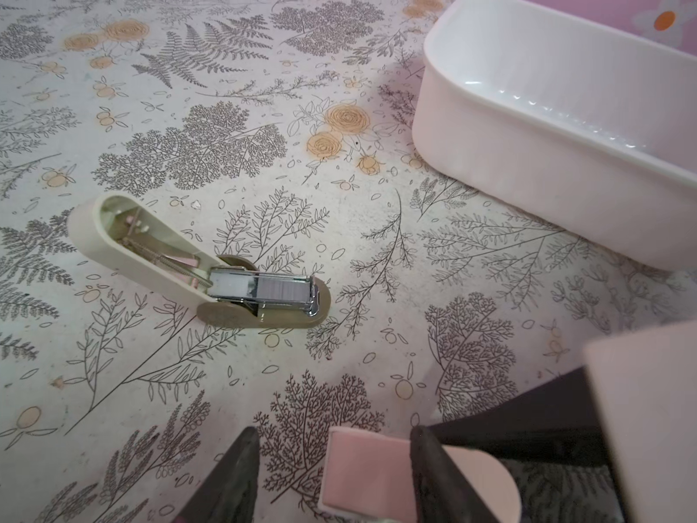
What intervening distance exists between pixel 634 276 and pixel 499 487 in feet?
0.664

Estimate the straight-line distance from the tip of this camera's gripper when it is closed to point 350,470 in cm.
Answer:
2.3

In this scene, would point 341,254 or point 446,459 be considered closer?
point 446,459

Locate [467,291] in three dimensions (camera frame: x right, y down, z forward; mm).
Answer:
(74, 18, 185)

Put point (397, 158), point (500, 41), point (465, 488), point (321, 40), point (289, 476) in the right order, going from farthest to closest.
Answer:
point (321, 40) → point (500, 41) → point (397, 158) → point (289, 476) → point (465, 488)

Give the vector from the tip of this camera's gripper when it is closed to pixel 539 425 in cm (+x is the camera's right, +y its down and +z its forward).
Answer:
(6.6, -0.5, 0.3)

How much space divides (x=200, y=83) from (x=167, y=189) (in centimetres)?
11.9

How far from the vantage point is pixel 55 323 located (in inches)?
5.62

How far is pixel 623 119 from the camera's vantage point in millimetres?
275

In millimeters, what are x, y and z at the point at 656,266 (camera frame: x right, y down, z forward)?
(207, 3, 205)

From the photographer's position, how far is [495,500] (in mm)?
86

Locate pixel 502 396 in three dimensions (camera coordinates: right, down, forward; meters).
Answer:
(0.081, 0.067, 0.154)

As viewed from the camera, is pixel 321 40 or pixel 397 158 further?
pixel 321 40

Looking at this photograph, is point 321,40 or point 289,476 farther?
point 321,40

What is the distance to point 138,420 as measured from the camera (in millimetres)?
126

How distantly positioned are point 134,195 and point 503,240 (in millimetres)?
253

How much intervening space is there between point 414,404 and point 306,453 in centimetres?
5.7

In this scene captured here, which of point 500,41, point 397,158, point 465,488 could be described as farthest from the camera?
point 500,41

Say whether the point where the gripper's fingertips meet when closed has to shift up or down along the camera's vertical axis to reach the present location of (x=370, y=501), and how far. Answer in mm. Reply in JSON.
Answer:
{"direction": "down", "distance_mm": 23}

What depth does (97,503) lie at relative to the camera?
0.110 metres

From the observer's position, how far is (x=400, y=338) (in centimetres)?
16.3

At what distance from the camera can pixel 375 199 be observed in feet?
0.704

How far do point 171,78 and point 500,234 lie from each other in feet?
0.980

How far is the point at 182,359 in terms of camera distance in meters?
0.142

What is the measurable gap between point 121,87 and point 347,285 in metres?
0.251

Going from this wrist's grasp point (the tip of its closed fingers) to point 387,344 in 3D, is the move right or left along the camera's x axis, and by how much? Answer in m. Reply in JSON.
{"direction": "right", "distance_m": 0.025}

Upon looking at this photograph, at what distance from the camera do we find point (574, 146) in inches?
6.69
